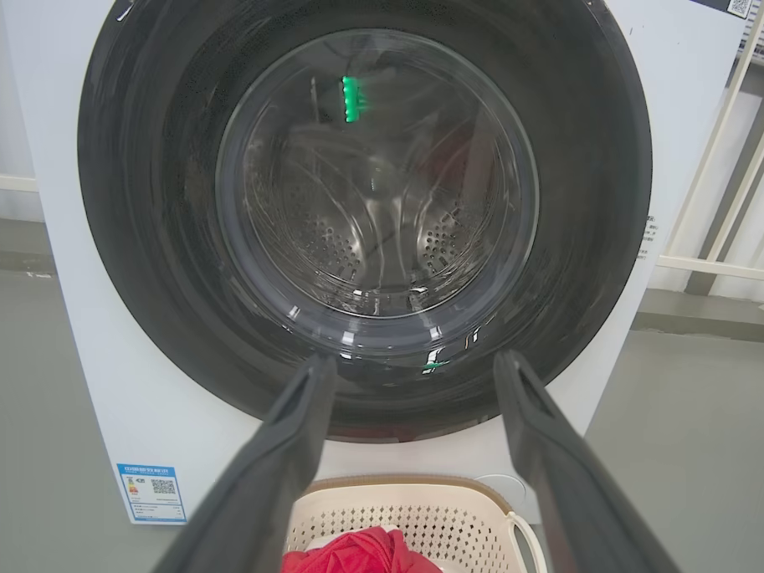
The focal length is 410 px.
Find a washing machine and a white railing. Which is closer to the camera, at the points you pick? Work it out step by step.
Washing machine: pixel (364, 181), depth ≈ 40.2 cm
White railing: pixel (7, 185), depth ≈ 114.6 cm
Depths: 40.2 < 114.6
Closer: washing machine
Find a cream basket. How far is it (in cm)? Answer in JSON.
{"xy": [453, 515], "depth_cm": 55.9}
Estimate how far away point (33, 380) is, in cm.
79.5
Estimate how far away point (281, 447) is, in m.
0.077
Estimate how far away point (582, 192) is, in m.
0.372
